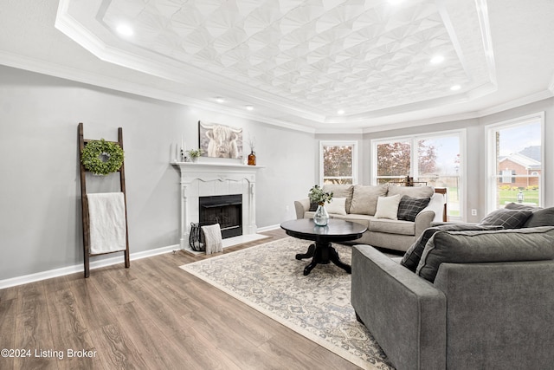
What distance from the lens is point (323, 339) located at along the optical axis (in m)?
1.79

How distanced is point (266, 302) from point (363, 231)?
53.6 inches

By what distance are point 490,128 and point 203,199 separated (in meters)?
5.44

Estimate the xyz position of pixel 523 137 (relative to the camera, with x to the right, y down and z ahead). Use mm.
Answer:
(4177, -808, 4395)

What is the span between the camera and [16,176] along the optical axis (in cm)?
276

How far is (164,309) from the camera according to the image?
7.26 feet

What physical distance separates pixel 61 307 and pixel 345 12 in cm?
358

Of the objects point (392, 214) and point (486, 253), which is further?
point (392, 214)

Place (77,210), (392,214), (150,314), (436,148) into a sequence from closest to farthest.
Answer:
(150,314), (77,210), (392,214), (436,148)

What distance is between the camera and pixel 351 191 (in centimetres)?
497

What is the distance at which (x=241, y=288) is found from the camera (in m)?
2.62

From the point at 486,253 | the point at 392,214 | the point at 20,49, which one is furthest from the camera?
the point at 392,214

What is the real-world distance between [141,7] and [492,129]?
231 inches

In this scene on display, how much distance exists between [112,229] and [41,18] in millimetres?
2198

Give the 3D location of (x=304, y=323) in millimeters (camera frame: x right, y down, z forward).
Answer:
(208, 1058, 1979)

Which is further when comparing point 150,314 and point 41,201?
point 41,201

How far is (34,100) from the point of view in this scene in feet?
9.39

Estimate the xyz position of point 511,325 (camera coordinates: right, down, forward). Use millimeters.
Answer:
(1132, 678, 1252)

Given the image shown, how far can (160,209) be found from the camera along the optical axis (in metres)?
3.87

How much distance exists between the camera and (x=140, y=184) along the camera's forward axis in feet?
12.0

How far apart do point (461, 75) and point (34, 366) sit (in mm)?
5319

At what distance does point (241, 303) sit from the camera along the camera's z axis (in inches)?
91.2

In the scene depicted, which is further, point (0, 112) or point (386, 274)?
point (0, 112)
